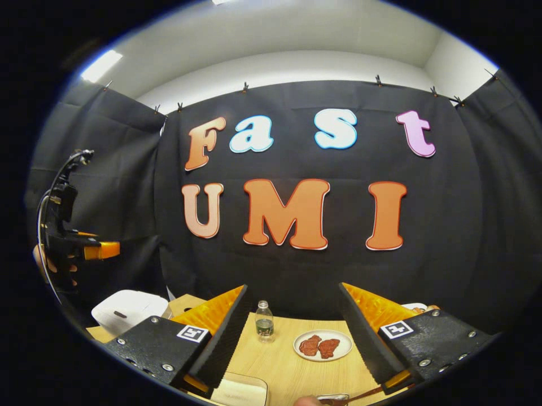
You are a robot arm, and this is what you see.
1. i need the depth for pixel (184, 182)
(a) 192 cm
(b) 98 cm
b
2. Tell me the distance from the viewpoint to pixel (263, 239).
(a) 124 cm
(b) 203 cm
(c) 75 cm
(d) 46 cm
c
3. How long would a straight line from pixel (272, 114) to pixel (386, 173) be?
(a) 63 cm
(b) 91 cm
a
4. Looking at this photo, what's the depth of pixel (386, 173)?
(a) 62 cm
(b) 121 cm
a
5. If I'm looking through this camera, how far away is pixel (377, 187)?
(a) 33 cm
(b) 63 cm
b
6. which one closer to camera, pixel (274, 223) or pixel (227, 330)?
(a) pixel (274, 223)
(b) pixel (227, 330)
b
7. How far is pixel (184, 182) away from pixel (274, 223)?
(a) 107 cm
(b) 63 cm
b
